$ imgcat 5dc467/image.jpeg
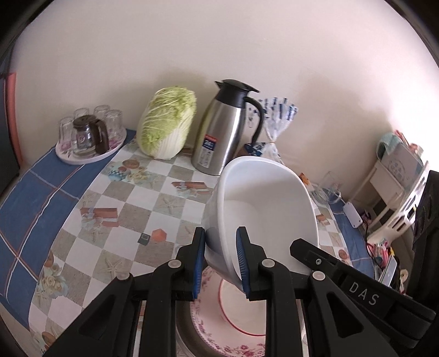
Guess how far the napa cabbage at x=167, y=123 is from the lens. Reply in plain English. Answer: Looks like 15.2in.
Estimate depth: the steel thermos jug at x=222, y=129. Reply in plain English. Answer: Looks like 16.8in.
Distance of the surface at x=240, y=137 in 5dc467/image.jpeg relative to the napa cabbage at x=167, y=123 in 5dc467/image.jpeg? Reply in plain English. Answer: roughly 8.2in
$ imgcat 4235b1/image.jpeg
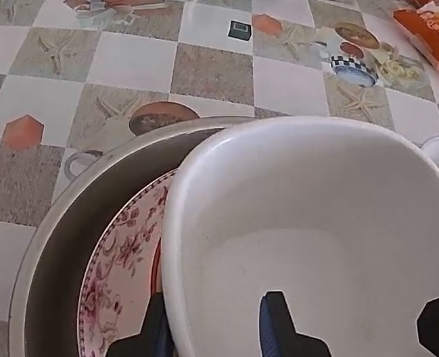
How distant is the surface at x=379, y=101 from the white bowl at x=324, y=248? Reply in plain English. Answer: approx 9.8in
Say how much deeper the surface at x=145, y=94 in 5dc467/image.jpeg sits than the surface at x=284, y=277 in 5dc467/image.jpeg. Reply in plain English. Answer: Looks like 16.3in.
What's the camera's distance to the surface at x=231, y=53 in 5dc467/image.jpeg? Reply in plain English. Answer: 15.5in from the camera.
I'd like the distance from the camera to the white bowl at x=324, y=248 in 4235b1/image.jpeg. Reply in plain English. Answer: The white bowl at x=324, y=248 in 4235b1/image.jpeg sits about 6.6in away.
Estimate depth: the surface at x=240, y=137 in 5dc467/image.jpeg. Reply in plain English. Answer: Somewhere near 18.5in.
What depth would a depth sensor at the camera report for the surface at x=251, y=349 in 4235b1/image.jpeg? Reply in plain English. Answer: 5.4in, roughly.
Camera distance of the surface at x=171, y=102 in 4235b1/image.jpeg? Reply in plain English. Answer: It's about 12.3in away.
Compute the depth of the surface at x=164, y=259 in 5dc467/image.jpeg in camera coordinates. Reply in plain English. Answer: 11.1in.
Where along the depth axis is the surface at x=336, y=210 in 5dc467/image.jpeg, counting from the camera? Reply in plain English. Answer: Maybe 23.1in.
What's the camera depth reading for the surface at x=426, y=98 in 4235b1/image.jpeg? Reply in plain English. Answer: 15.3in.
